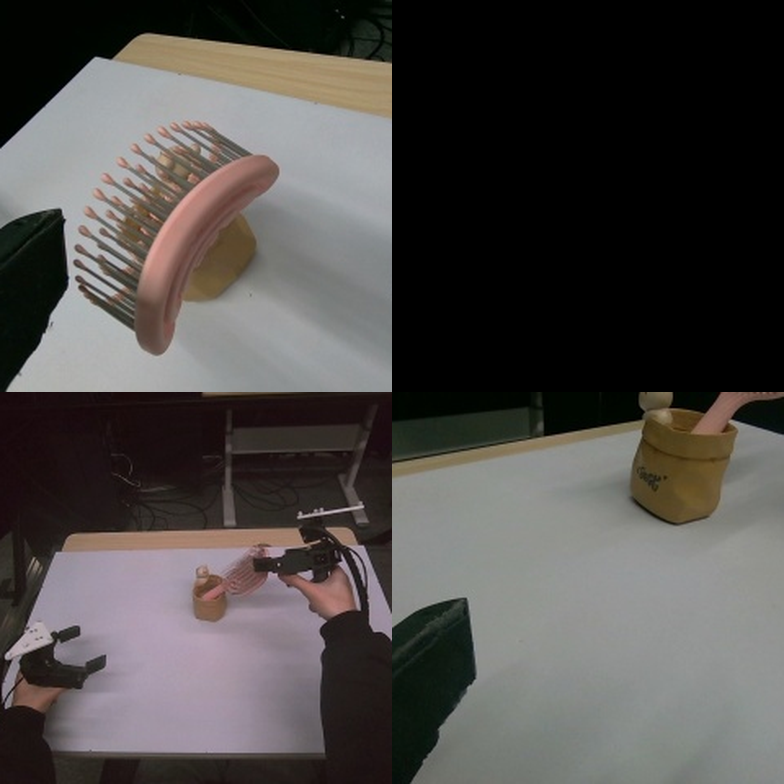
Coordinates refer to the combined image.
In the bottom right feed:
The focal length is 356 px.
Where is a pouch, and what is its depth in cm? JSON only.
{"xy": [685, 469], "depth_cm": 28.0}
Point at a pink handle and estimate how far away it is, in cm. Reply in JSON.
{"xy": [724, 410], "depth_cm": 29.3}
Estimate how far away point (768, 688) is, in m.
0.185
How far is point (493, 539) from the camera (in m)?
0.268
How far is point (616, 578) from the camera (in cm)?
24.5
